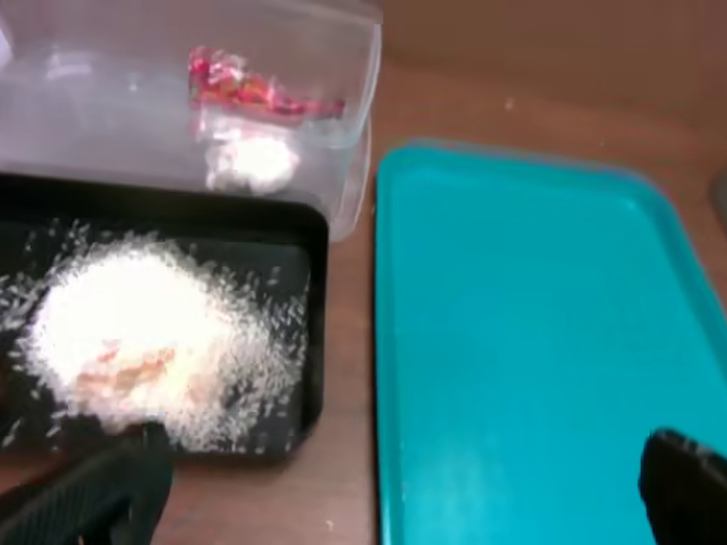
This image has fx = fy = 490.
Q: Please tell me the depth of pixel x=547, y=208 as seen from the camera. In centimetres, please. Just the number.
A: 46.7
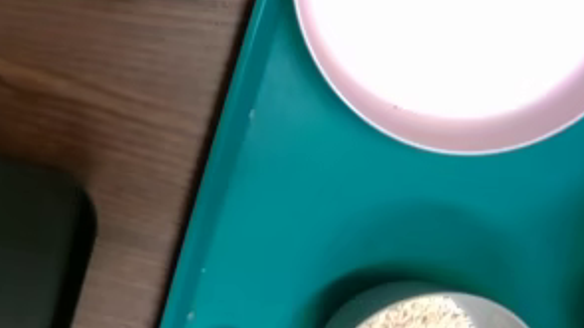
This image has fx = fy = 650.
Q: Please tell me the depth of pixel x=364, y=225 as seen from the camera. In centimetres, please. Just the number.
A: 36.4
